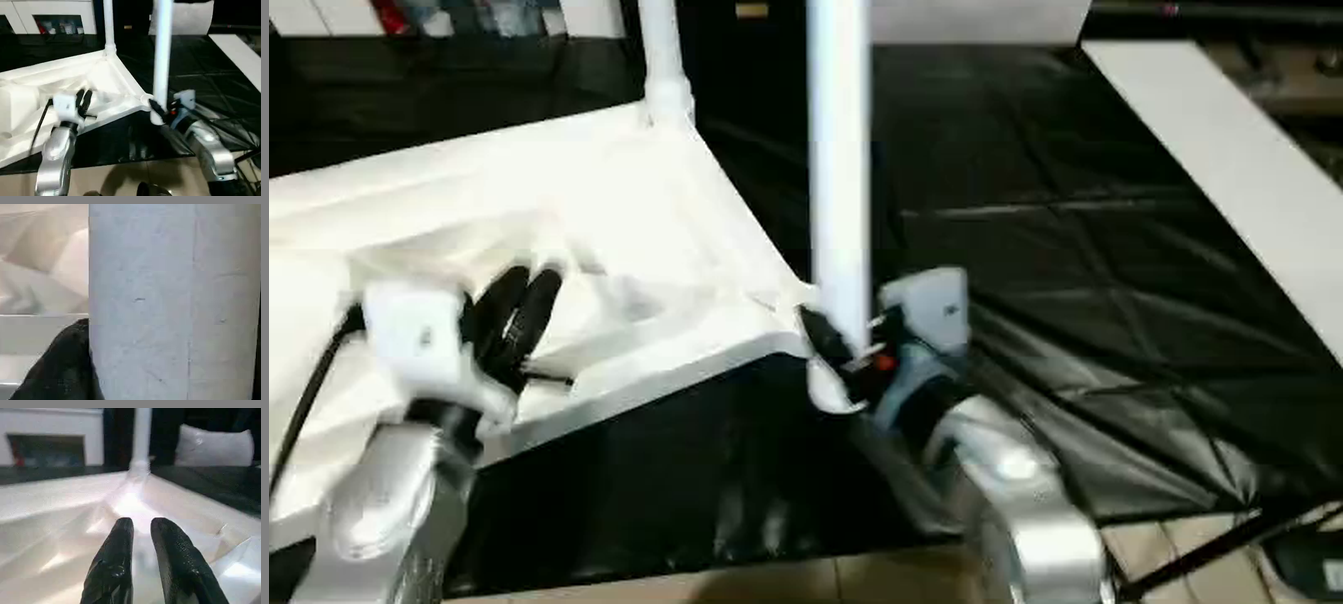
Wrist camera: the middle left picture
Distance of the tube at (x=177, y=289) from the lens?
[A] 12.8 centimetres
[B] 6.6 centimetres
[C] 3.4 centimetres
[B]
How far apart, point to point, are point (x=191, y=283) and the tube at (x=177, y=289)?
0.3 centimetres
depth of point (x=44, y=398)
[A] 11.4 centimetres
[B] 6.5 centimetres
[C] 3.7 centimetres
[B]
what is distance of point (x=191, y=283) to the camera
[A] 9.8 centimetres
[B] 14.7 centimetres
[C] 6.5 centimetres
[C]
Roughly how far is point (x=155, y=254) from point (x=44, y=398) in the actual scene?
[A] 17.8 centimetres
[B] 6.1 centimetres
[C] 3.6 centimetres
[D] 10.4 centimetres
[C]
